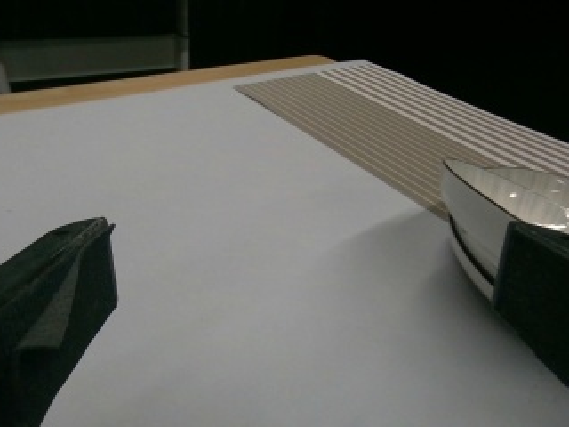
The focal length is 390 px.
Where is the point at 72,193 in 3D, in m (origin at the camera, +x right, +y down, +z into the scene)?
(-0.159, -0.015, 0.280)

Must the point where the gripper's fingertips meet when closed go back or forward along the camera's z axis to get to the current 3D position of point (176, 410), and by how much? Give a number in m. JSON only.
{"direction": "forward", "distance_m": 0.057}

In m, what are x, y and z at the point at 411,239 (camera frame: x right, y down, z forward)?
(0.097, 0.020, 0.301)

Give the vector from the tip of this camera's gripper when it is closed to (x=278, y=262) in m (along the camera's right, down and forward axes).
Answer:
(-0.008, 0.025, 0.144)

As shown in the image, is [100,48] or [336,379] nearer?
[336,379]

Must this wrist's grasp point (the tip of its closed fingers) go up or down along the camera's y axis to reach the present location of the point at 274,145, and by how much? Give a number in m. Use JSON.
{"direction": "up", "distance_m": 0.076}

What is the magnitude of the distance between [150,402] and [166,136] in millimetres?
261

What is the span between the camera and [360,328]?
22.6 cm

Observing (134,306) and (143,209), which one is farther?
(143,209)

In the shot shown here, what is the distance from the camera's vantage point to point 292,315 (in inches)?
8.83

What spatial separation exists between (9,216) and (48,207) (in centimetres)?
2.4

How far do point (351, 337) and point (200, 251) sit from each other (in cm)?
10.9

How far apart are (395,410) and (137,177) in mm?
246

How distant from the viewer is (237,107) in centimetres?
44.3

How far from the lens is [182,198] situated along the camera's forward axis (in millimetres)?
296

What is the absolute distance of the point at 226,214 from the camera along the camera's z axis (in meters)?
0.289

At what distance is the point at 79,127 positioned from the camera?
35.9 centimetres

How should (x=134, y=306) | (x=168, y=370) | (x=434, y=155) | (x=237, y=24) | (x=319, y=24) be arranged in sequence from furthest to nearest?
(x=237, y=24) > (x=319, y=24) > (x=434, y=155) > (x=134, y=306) > (x=168, y=370)

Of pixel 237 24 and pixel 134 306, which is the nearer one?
pixel 134 306

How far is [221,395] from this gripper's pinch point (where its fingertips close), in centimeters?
10.8

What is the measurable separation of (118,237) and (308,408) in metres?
0.160

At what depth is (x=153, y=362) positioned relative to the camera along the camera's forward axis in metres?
0.188

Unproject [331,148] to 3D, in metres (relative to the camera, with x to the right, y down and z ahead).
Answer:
(0.048, -0.066, 0.398)

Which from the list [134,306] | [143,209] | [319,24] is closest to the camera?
[134,306]

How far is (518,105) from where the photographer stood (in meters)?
0.787

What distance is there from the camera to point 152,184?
0.305 m

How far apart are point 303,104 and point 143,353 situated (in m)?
0.365
